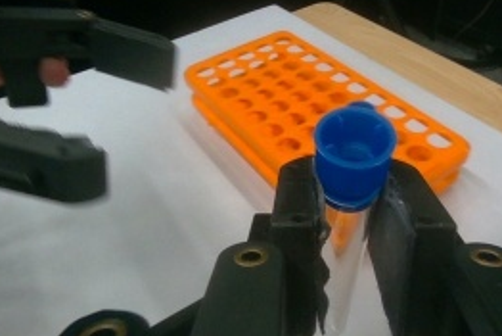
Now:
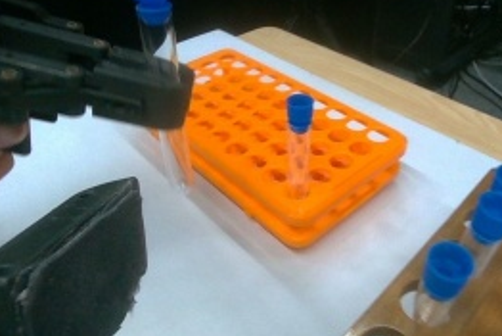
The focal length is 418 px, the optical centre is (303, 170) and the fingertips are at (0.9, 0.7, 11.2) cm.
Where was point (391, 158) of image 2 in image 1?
[452, 166]
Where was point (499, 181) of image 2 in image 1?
out of view
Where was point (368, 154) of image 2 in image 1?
[428, 161]
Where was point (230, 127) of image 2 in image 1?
[285, 119]
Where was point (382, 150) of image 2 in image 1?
[443, 157]
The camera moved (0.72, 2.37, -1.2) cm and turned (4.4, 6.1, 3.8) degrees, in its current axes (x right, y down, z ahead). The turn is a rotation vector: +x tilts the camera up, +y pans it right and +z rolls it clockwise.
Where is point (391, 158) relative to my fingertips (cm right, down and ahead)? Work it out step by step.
Match in image 1: (452, 166)
Lens distortion: small
Without the rotation = (452, 166) rotated by (-4.4, -6.1, -3.8) degrees = (404, 190)
Parallax in y = 190 - 158 = 32 px
Pixels from centre = 190 - 170 = 20 px
Depth = (focal length * move down - pixels from centre * move ahead) / parallax = (418 * 2.37 - 20 * (-1.2)) / 32 = (990.66 - (-24)) / 32 = 1014.66 / 32 = 31.7 cm
Right of the camera = (x - centre x) * depth / focal length = (391 - 303) * 31.7 / 418 = 6.7 cm
Down from the camera = (y - centre y) * depth / focal length = (158 - 170) * 31.7 / 418 = -0.9 cm
Offset = (right, down, depth) - fingertips = (6.7, -0.9, 31.7) - (0.9, 0.7, 11.2) = (5.8, -1.6, 20.5) cm
Between the fingers? no
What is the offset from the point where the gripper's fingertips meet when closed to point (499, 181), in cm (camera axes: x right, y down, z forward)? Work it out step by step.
Match in image 1: out of view, so can't triangulate
Estimated depth ~ 17.8 cm
Right of the camera = (x - centre x) * depth / focal length = (499 - 303) * 17.8 / 418 = 8.3 cm
Down from the camera = (y - centre y) * depth / focal length = (181 - 170) * 17.8 / 418 = 0.5 cm
Offset = (right, down, depth) - fingertips = (8.3, 0.5, 17.8) - (0.9, 0.7, 11.2) = (7.4, -0.2, 6.6) cm
Between the fingers? no
